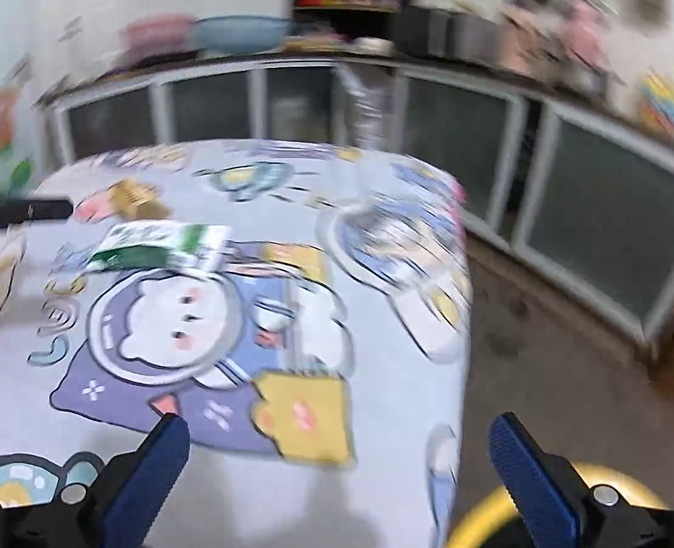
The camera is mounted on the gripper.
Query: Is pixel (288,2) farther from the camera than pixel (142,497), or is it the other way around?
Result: Pixel (288,2)
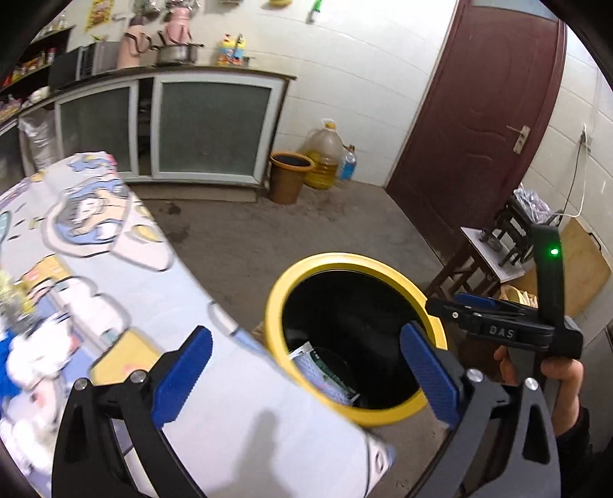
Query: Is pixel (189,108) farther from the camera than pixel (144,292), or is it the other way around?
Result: Pixel (189,108)
